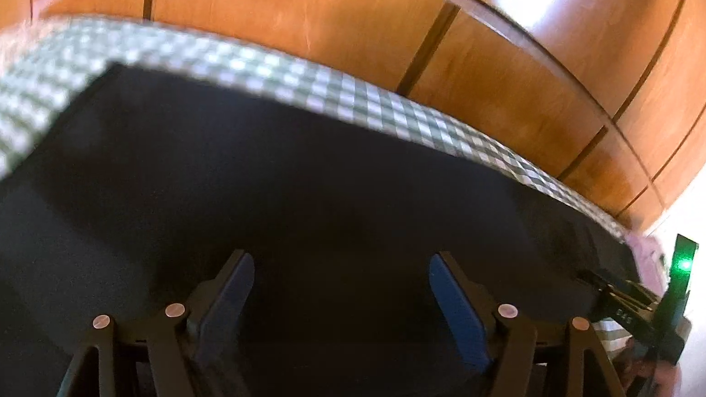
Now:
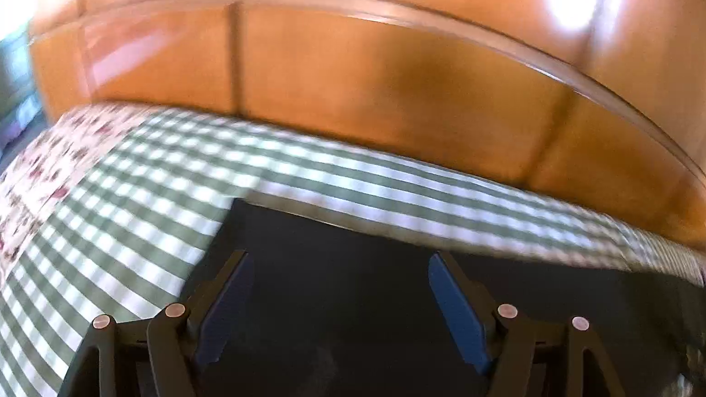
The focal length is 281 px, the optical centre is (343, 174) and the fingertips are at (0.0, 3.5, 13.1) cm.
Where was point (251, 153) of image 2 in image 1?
[142, 39]
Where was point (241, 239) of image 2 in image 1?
[108, 99]
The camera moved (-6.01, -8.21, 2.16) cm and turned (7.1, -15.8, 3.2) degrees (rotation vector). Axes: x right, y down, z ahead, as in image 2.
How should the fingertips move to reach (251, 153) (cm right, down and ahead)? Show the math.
Match in image 1: (142, 39)
Lens distortion: too large to triangulate
Estimated depth ≈ 28.1 cm
Right of the camera ≈ -9.6 cm
Down from the camera ≈ -2.2 cm
Offset = (right, down, depth) − fingertips = (-9.6, -2.2, 28.1) − (0.0, 3.5, 13.1) = (-9.6, -5.7, 15.0) cm
Would closing now pinch that exact spot? no
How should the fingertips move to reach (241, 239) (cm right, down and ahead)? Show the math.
Match in image 1: (108, 99)
Lens distortion: too large to triangulate
Estimated depth ≈ 19.7 cm
Right of the camera ≈ -7.7 cm
Down from the camera ≈ 4.9 cm
Offset = (right, down, depth) − fingertips = (-7.7, 4.9, 19.7) − (0.0, 3.5, 13.1) = (-7.7, 1.4, 6.6) cm
Would closing now pinch that exact spot? no
